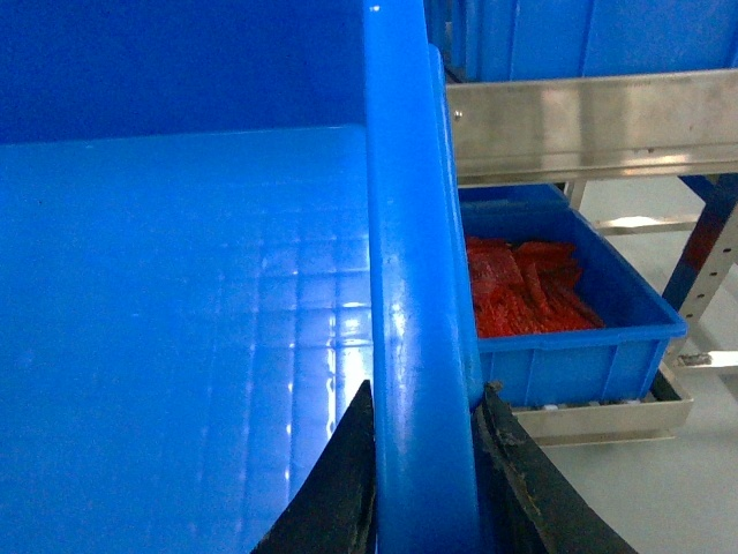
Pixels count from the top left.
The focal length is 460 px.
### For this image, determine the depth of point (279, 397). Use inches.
9.2 inches.

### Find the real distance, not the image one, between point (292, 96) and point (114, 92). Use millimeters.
107 millimeters.

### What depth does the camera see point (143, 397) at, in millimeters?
237 millimeters.

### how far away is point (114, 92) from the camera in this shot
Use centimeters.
27.7 centimeters.

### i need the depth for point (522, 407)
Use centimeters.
83.8 centimeters.

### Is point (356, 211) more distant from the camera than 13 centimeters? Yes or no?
Yes.

